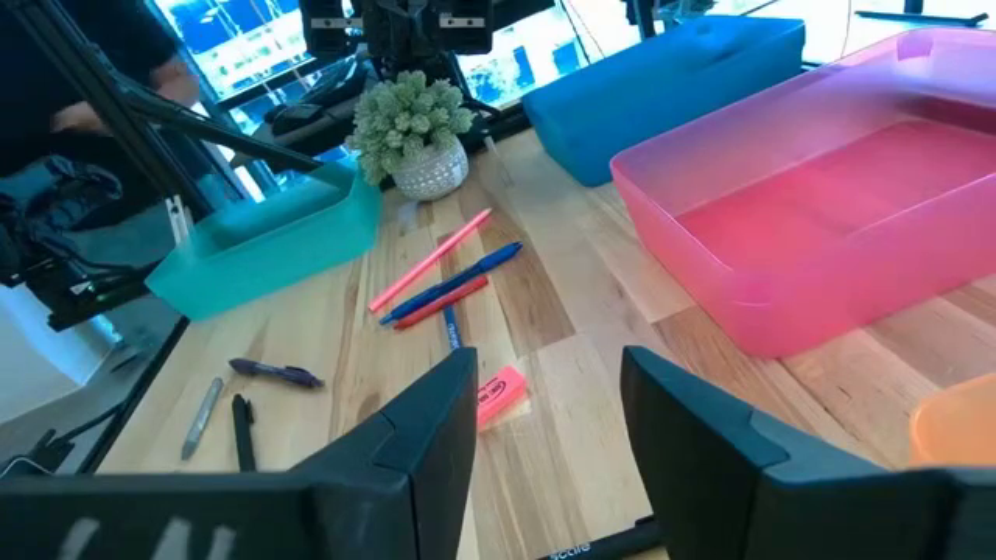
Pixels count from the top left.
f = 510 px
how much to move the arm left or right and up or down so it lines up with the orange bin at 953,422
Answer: Adjust 126 millimeters to the right and 38 millimeters down.
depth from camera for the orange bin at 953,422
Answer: Around 153 millimeters.
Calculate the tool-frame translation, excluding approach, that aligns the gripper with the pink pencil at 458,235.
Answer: The alignment correction needed for the pink pencil at 458,235 in the tool frame is 62 millimeters to the left and 81 millimeters down.
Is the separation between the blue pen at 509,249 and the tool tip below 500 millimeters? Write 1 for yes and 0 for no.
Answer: 1
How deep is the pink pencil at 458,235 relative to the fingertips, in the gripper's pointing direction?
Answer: Roughly 402 millimeters ahead of the tips.
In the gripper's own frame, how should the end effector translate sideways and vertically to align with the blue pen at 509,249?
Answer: The alignment correction needed for the blue pen at 509,249 in the end effector's frame is 9 millimeters to the left and 75 millimeters down.
